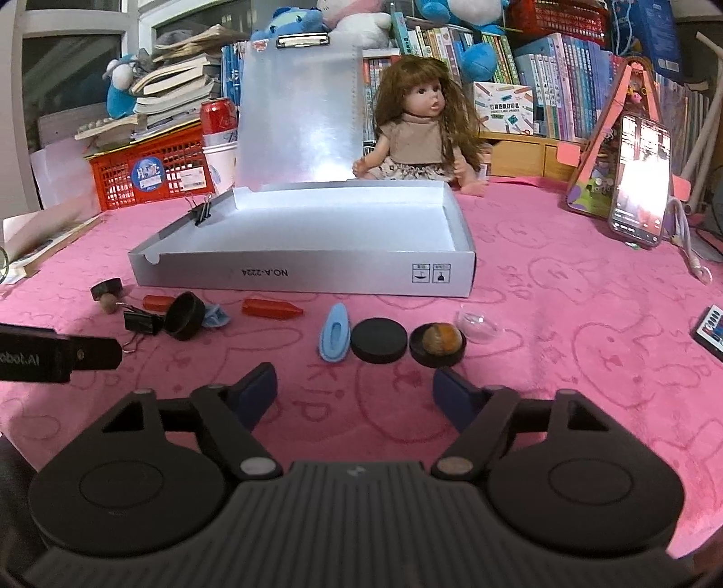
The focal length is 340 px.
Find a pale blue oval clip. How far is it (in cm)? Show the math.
Location: (335, 333)
Endpoints: (321, 330), (350, 334)
Size in the image = √((350 − 321)² + (334 − 330)²) = 29 px
Physical size ≈ 1.7 cm
Depth = focal length × physical size ÷ size in the image = 340 × 1.7 ÷ 29 = 19.9 cm
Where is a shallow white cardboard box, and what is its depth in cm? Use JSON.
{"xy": [312, 267], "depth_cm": 24.1}
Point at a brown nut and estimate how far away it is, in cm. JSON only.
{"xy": [436, 344], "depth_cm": 17.8}
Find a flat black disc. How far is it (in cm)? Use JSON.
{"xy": [378, 339], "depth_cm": 19.3}
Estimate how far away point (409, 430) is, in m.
0.146
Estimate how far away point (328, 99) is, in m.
0.528
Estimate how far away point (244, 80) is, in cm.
52.1
